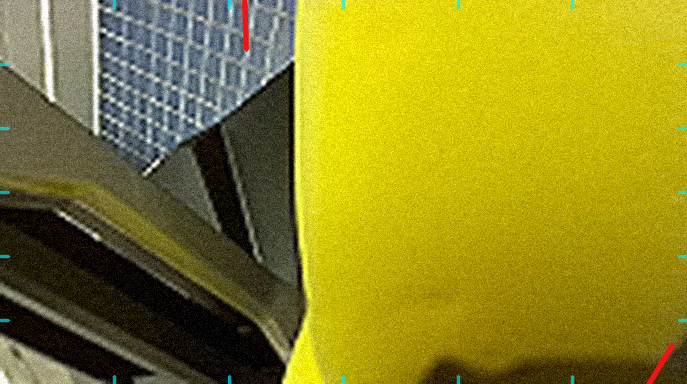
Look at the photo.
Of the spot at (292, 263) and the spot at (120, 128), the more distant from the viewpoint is the spot at (120, 128).
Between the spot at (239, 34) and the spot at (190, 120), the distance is 22.4 cm.
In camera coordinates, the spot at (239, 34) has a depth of 63.7 cm.
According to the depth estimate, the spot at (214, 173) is 39.9 cm from the camera.
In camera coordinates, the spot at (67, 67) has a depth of 81.0 cm.
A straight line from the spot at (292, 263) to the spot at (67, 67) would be 80.7 cm long.
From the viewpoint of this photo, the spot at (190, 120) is 76.0 cm away.
